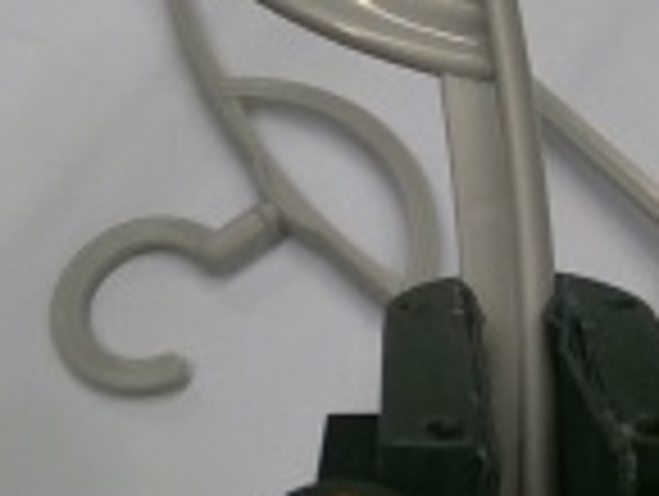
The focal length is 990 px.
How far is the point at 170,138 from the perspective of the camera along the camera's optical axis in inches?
14.66

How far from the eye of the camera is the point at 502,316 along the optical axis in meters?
0.099

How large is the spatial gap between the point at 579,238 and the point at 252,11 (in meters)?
0.162

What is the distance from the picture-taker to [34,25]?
1.337 feet

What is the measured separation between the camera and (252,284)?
0.336 meters

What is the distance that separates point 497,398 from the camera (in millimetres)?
96

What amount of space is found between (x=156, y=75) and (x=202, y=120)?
0.097 ft

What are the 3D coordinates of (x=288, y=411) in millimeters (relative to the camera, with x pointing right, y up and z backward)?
(-12, -52, -311)

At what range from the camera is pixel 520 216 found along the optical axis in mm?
103

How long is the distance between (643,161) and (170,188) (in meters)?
0.170

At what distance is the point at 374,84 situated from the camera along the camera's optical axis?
0.379m

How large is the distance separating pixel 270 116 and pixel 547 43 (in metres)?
0.111

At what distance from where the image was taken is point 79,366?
32.2 centimetres

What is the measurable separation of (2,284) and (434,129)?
161 millimetres

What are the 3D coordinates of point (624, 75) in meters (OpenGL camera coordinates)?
(0.113, 0.066, -0.373)

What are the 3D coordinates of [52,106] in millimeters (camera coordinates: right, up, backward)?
(-103, 52, -384)

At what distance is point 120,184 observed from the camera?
14.27 inches

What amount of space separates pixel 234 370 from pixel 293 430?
0.029 meters
